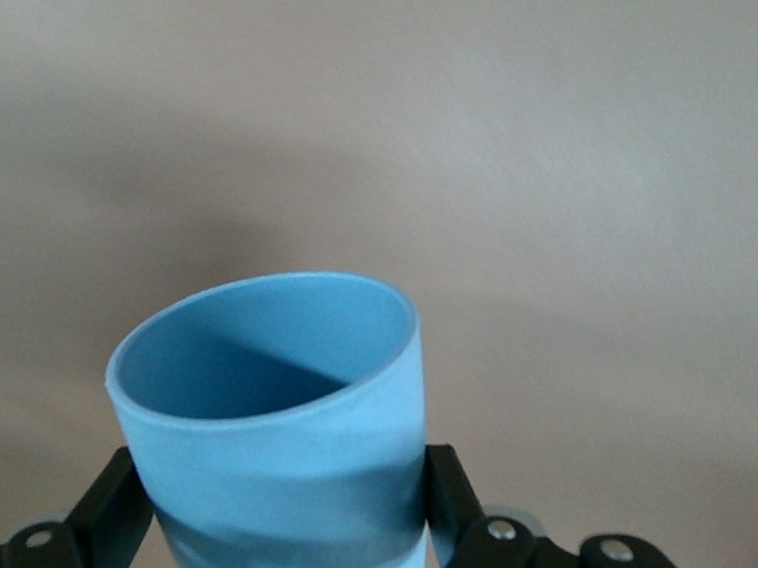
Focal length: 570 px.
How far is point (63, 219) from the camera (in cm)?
28.1
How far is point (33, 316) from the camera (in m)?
0.292
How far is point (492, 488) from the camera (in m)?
0.300
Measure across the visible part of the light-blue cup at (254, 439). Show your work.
Real size ≈ 6.8 cm
Edges: (127, 441), (424, 438)
Apparent size = sqrt((424 - 127)^2 + (441 - 438)^2) = 297 px
